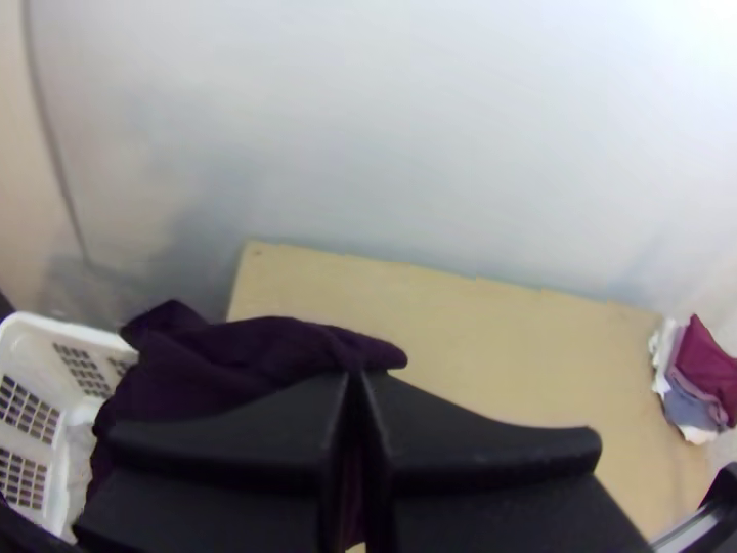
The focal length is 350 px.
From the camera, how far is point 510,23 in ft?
1.149

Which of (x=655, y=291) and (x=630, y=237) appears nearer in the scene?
(x=630, y=237)

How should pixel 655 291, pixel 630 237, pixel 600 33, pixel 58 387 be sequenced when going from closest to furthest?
pixel 600 33 < pixel 58 387 < pixel 630 237 < pixel 655 291

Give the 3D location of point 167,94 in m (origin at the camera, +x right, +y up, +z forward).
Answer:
(-0.284, 0.263, 0.397)

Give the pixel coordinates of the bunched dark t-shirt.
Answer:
[225,358]

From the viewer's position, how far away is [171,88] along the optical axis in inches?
15.39

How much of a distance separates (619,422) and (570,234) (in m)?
0.414

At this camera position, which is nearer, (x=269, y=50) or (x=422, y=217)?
(x=269, y=50)

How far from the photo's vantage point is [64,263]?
619 millimetres

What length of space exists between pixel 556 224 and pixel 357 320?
1.447 feet

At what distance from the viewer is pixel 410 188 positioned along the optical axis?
56.7 centimetres

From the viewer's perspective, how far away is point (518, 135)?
48.9cm

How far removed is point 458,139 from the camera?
0.498m

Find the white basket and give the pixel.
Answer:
(9, 343)

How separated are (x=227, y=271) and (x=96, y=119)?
1.326 feet

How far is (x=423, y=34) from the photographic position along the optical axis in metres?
0.371

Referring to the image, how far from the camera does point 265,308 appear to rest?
1.737 ft

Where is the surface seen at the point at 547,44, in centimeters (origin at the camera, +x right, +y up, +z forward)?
(25.3, 32.3, 36.9)

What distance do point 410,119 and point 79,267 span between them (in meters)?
0.792
